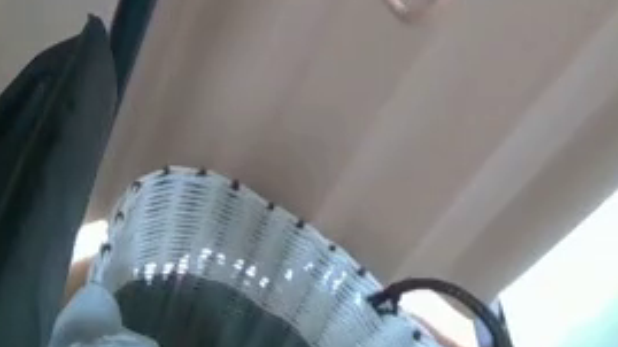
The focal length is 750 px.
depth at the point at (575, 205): 111.6 centimetres
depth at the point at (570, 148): 109.8 centimetres
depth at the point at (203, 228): 77.9 centimetres
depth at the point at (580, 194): 111.3 centimetres
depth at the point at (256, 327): 83.7 centimetres
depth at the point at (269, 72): 93.3 centimetres
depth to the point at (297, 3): 84.6 centimetres
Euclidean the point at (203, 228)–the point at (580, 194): 61.4 centimetres
